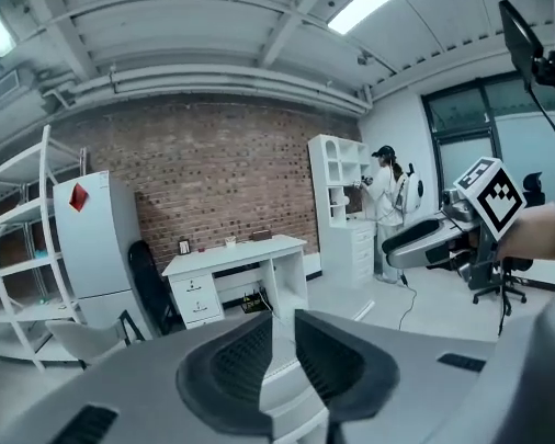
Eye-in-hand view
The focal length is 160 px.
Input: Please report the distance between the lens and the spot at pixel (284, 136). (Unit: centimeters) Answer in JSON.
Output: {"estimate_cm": 197.7}
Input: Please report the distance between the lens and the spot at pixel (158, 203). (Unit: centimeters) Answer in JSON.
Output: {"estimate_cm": 144.4}
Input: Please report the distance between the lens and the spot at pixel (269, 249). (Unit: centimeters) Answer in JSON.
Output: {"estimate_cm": 139.5}
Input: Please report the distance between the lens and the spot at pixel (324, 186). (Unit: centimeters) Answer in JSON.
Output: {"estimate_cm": 194.7}
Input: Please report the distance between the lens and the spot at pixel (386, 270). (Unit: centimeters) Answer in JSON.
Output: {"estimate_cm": 176.0}
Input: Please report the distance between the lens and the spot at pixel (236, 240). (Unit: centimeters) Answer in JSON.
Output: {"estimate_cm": 179.3}
